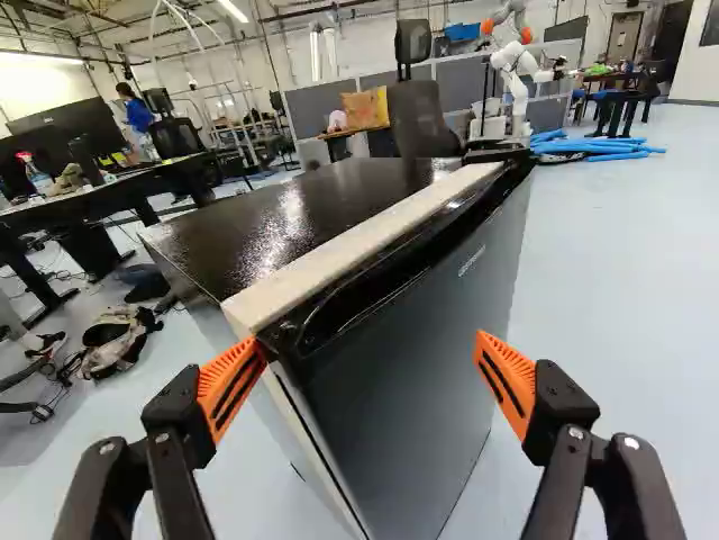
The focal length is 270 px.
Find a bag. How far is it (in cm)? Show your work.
Location: (116, 338)
Opposite edges: (94, 323), (136, 362)
Apparent size = sqrt((136 - 94)**2 + (362 - 323)**2) = 57 px
Real size ~ 28.7 cm
Distance = focal length * real size / apparent size = 270 * 28.7 / 57 = 135.9 cm
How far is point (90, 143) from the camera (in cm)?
145.5
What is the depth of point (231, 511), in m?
0.75
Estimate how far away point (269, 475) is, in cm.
81.3
